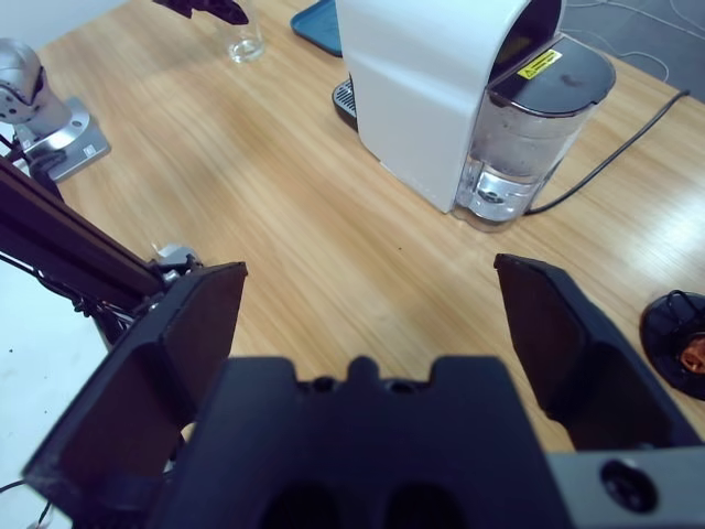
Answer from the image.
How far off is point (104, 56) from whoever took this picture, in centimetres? Roughly 63.9 cm from the viewpoint.
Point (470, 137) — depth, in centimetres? It's about 30.3 cm away.
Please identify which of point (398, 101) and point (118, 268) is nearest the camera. It's point (118, 268).
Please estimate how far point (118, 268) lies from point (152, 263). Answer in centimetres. 9.4 cm or so.
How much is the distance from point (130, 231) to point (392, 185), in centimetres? They're about 35.9 cm apart.
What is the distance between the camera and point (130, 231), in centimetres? Close to 44.0 cm.
